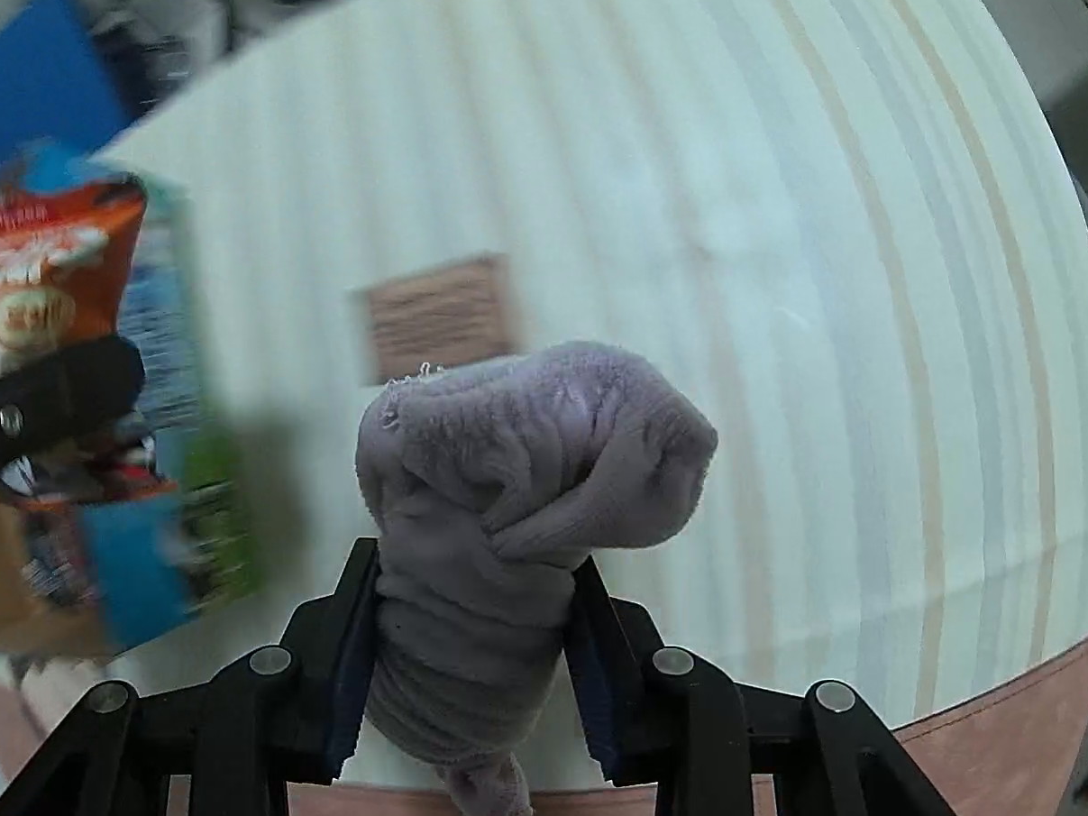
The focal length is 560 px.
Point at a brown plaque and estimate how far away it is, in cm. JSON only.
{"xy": [443, 328], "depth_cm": 27.5}
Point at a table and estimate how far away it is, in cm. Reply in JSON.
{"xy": [745, 161], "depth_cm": 22.9}
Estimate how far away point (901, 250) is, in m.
0.206
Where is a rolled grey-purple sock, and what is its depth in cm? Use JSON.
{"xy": [528, 468], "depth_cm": 8.9}
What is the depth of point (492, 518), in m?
0.091
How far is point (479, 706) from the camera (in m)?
0.096
